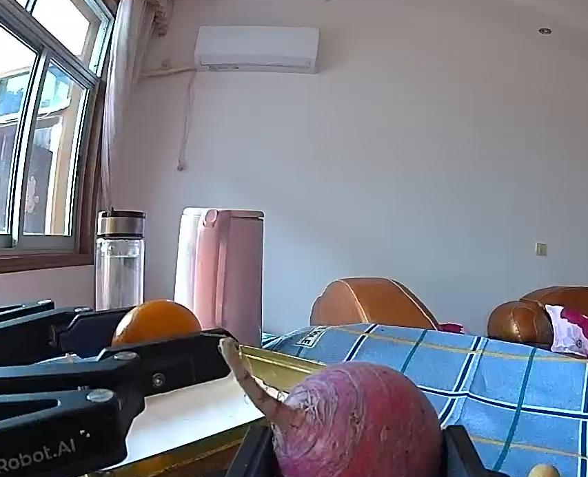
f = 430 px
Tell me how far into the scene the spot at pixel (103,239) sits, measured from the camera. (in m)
The camera is 0.498 metres from the spot at pixel (103,239).
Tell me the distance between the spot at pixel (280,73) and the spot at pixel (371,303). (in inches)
That's roughly 72.3 inches.
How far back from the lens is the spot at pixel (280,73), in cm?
The camera is 269.4 centimetres from the spot at pixel (280,73).
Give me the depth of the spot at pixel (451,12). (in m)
Its depth is about 2.685 metres.
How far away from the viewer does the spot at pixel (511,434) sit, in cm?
I'd estimate 33.5 centimetres.
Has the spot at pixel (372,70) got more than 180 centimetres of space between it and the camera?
Yes.
